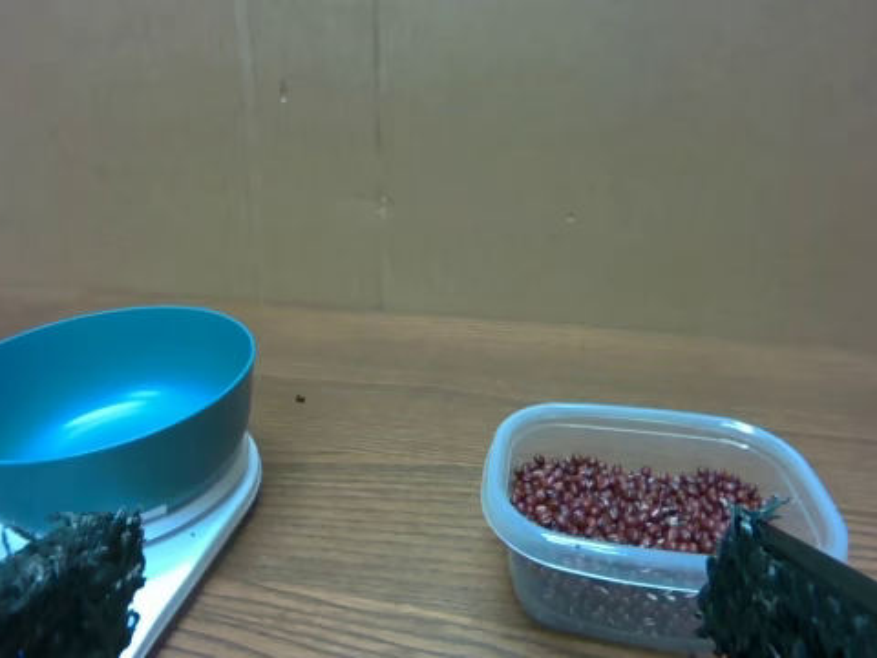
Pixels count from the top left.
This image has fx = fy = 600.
Q: For someone looking through this camera's viewfinder, is the bright blue bowl at pixel column 83, row 419 on their left or right?
A: left
Q: A vertical line starts at the photo's centre and slides sideways. To reach a side edge without ever crossing the bright blue bowl at pixel column 83, row 419, which way should it slide, left or right?
A: right
